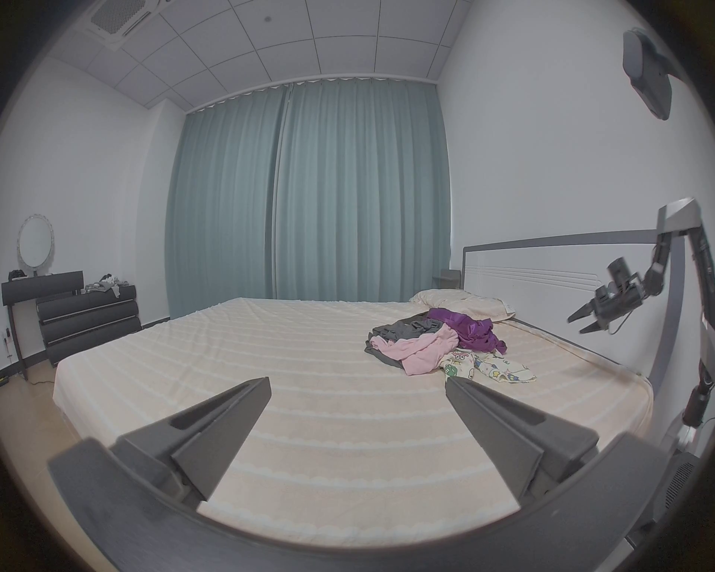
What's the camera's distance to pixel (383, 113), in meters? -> 1.624 m
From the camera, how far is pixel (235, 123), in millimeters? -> 1628 mm
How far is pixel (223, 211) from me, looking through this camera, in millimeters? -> 1734 mm
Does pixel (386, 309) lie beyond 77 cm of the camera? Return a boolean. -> true
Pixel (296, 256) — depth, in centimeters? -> 179.9 cm
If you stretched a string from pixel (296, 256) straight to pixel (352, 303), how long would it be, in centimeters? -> 76.5 cm
